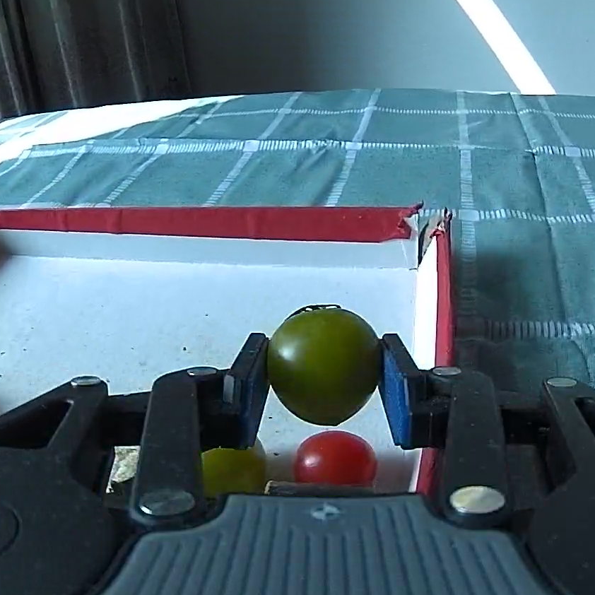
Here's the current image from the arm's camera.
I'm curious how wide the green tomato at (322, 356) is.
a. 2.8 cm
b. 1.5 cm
a
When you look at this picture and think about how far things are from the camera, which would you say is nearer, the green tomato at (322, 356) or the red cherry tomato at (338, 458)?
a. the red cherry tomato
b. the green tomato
b
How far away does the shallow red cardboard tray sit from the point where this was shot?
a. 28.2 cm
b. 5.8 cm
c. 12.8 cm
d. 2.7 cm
a
